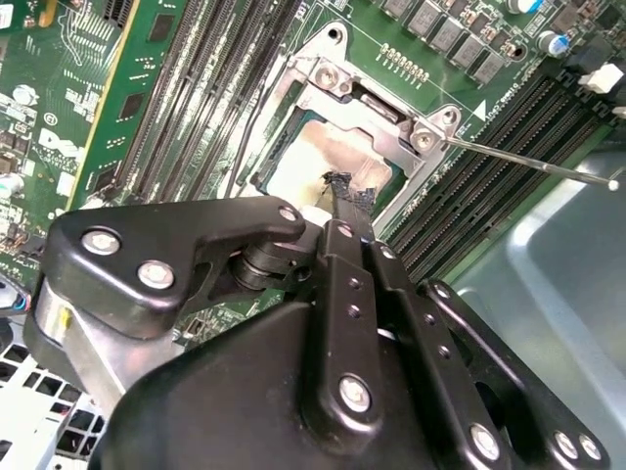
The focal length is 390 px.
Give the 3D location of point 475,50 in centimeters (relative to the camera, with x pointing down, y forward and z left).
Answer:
(-6.5, 13.7, -5.8)

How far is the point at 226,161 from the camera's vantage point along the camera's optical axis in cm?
16.6

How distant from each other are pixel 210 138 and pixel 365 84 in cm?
6.6

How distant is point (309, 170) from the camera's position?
0.162 meters

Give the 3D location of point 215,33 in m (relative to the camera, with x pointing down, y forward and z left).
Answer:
(-0.072, 0.139, 0.034)

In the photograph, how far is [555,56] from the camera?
0.138 m

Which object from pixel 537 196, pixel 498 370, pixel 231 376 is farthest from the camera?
pixel 537 196

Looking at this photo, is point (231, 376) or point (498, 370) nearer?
point (231, 376)

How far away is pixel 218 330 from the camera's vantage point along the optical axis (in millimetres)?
226

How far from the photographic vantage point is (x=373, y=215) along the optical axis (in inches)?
7.02

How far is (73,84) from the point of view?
151mm

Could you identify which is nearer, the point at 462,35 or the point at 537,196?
the point at 462,35

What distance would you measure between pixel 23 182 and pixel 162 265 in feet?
0.484

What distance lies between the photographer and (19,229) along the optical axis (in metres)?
0.188

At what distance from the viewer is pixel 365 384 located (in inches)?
2.56

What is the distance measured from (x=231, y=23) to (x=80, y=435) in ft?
0.781

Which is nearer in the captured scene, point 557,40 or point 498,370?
point 498,370

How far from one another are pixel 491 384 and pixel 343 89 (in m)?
0.112

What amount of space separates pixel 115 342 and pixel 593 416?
141 mm

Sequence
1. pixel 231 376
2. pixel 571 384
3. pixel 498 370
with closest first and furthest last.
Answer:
pixel 231 376, pixel 498 370, pixel 571 384

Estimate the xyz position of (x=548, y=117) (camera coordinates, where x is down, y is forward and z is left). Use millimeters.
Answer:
(-46, 154, -95)

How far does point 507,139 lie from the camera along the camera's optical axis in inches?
6.31

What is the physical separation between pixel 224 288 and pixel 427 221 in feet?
0.369
